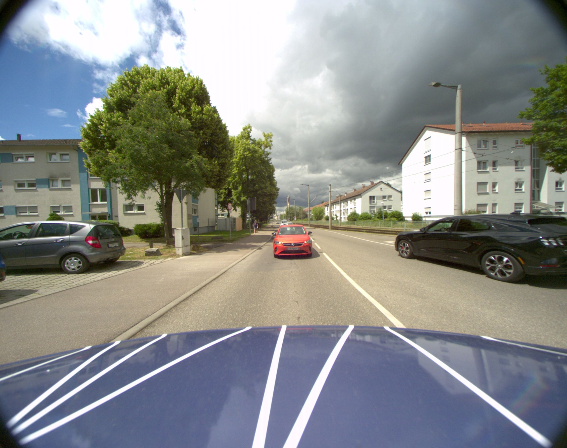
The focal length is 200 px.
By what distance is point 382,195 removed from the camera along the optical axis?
178 feet

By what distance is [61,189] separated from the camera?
2017 cm

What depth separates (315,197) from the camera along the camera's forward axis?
4532cm

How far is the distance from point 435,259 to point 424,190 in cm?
3232

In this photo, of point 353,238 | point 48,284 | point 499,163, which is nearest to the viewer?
point 48,284

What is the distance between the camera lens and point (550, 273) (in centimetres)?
390

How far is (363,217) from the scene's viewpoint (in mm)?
42021

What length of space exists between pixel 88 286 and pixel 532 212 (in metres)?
44.5

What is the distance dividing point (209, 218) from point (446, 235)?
26.0m

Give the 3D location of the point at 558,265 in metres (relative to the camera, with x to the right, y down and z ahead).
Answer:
(5.17, 0.73, 3.76)

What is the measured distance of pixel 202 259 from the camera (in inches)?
349

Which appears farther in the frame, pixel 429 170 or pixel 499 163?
pixel 429 170

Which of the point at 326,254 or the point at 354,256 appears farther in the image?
the point at 326,254

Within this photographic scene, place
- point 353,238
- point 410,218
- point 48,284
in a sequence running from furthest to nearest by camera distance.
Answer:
1. point 410,218
2. point 353,238
3. point 48,284

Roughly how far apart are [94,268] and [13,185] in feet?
84.6

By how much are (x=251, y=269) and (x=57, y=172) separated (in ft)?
85.9

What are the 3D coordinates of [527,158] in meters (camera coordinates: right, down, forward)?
(30.63, -8.46, 25.09)

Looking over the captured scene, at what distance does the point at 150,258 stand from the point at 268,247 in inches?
273

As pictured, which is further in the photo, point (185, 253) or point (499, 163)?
point (499, 163)

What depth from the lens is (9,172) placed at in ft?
65.6

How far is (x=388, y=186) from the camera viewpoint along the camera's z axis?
54131 millimetres

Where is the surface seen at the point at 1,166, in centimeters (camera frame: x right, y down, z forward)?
(-2835, -596, 1995)

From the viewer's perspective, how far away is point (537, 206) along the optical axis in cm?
2489
